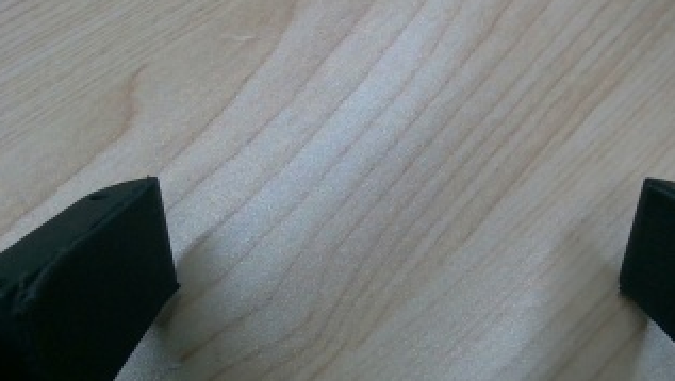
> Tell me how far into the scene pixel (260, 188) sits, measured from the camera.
108 mm
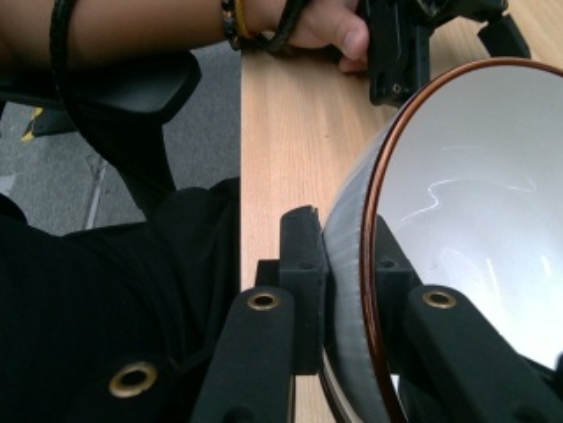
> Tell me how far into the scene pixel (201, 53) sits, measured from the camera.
1490 mm
